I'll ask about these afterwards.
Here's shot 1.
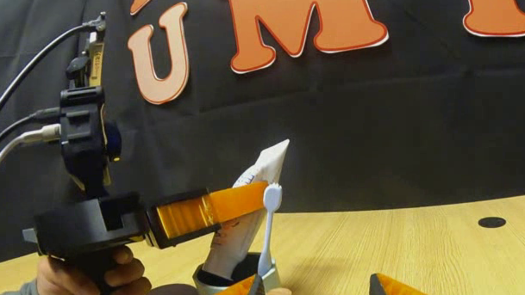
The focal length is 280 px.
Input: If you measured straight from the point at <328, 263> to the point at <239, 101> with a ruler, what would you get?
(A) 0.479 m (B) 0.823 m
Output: (A)
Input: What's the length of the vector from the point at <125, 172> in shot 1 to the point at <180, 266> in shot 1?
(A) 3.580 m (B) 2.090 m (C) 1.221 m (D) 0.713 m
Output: (D)
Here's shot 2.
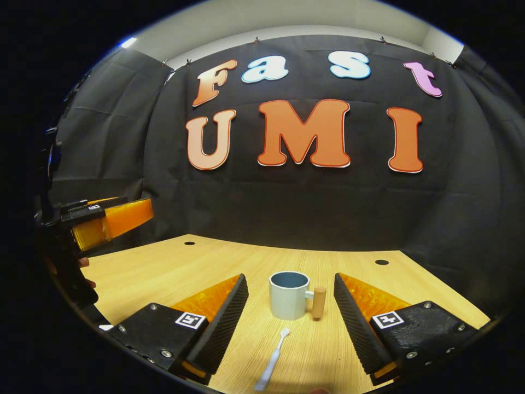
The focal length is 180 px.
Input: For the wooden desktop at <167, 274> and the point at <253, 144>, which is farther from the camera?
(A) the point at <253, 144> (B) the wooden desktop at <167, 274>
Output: (A)
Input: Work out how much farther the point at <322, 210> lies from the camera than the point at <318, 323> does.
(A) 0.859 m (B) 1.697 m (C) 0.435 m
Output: (C)
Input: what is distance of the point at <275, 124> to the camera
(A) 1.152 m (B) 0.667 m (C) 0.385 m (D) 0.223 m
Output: (B)
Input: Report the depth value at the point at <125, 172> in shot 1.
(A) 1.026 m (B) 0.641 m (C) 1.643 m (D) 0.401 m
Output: (A)
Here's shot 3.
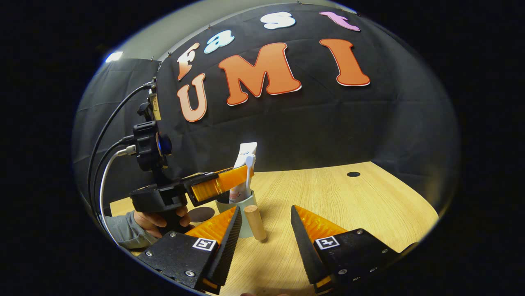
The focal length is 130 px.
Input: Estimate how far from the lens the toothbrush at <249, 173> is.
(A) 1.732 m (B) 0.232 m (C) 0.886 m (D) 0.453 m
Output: (B)
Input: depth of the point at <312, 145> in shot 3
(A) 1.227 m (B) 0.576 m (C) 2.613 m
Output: (B)
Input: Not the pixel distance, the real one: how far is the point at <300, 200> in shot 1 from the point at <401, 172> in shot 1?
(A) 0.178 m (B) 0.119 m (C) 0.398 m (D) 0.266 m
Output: (D)
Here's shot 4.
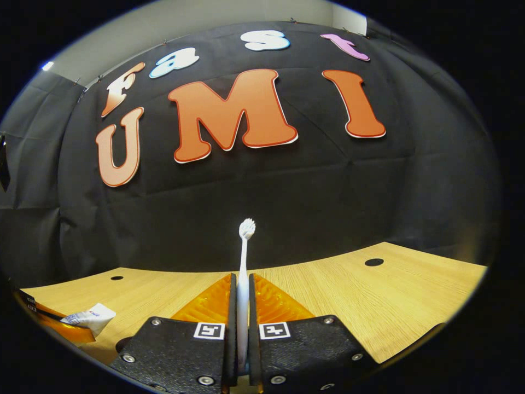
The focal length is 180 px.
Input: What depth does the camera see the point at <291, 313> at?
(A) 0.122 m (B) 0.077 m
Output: (B)
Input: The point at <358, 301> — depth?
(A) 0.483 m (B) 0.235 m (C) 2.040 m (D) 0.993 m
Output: (B)
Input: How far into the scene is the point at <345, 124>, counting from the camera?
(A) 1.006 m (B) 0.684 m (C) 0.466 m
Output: (C)
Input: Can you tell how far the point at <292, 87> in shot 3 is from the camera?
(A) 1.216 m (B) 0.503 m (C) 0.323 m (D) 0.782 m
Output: (B)
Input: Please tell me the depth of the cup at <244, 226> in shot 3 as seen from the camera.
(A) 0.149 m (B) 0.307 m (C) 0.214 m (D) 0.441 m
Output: (C)
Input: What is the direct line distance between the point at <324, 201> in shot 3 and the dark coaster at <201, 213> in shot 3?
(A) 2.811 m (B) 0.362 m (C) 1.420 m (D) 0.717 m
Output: (B)
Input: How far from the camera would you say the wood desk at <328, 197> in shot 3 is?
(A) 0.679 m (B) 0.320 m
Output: (B)
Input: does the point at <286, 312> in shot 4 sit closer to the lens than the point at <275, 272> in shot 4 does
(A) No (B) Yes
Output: (B)
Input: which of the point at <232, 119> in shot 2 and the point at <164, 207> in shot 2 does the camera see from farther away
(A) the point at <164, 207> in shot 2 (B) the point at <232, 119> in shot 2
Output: (A)
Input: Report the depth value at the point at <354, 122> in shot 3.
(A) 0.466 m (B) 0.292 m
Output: (A)
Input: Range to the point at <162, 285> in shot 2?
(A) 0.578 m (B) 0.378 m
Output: (B)
